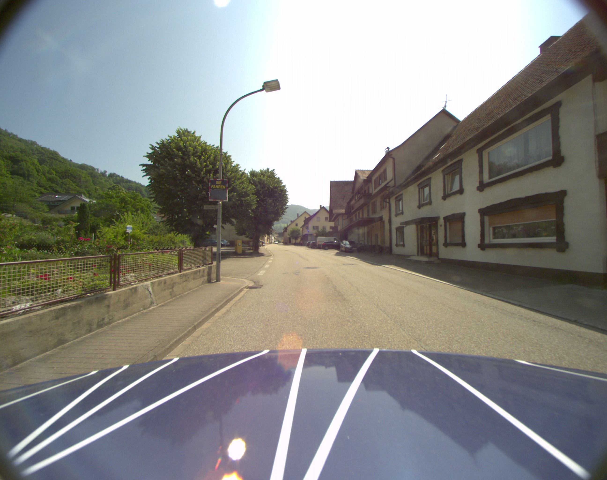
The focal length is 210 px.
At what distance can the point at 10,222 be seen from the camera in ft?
24.3

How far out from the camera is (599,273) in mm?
5490

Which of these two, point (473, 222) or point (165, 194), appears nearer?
point (473, 222)

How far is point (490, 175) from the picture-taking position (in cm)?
936

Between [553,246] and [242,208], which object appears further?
[242,208]

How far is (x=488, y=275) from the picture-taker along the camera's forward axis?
8.61 meters

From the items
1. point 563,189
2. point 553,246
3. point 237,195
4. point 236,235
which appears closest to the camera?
point 563,189

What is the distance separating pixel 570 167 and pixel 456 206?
489cm

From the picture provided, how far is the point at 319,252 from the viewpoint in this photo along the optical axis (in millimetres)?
29493

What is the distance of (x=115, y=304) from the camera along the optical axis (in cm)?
380

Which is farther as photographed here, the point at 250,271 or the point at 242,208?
the point at 242,208

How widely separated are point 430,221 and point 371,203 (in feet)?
49.8

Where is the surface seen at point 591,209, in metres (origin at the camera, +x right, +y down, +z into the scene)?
(7.53, -0.86, 5.60)

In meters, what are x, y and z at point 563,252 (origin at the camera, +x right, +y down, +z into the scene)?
(7.54, 0.30, 6.22)

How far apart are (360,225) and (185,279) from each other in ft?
77.0

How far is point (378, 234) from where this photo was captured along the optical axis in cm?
2525

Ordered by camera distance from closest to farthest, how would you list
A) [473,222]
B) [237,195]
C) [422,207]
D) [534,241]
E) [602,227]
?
1. [602,227]
2. [534,241]
3. [473,222]
4. [422,207]
5. [237,195]

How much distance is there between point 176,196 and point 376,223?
19841mm

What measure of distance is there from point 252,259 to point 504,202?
16.5 m

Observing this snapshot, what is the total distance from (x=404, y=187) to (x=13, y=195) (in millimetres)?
99223

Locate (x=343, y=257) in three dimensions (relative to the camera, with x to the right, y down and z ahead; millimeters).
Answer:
(3698, 1464, 20142)

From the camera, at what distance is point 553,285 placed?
6.44m

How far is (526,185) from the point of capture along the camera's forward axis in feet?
24.0
